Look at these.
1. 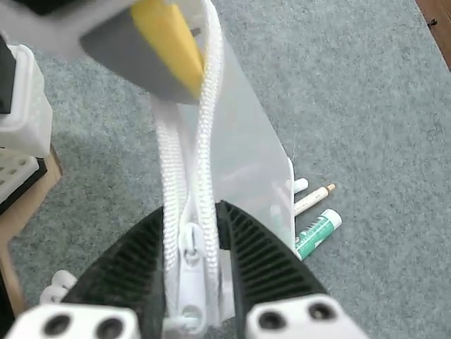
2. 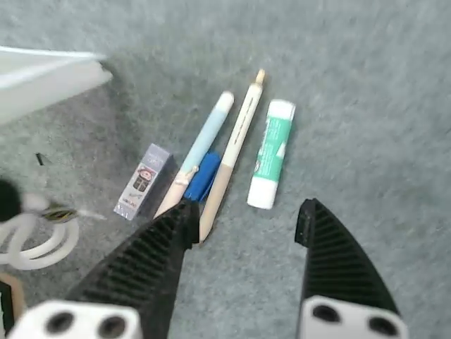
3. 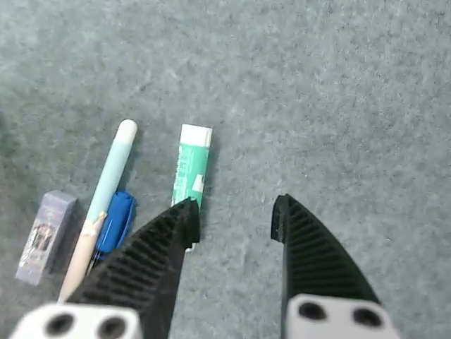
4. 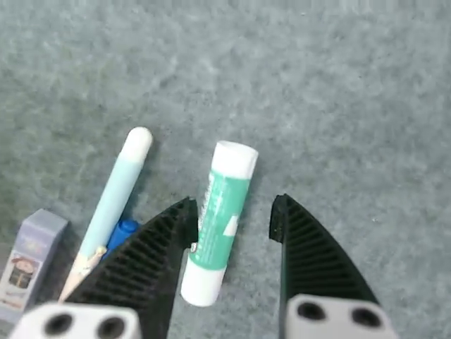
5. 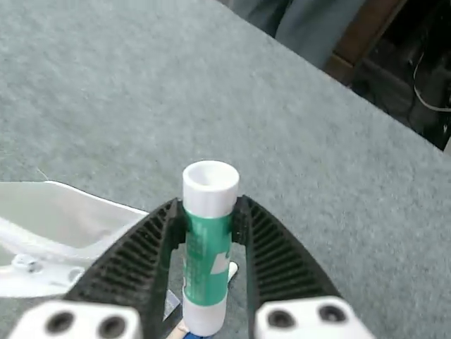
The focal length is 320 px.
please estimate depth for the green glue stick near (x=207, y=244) 130 millimeters.
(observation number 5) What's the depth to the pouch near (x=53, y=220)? 323 millimeters.
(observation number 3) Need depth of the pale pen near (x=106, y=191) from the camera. 205 millimeters.
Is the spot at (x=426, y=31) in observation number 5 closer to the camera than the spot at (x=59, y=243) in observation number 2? No.
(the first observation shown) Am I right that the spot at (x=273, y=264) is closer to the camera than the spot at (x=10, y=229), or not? Yes.
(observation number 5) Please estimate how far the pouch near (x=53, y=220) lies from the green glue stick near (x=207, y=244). 254 millimeters.
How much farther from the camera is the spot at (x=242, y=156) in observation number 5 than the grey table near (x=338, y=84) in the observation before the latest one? 235 millimeters.
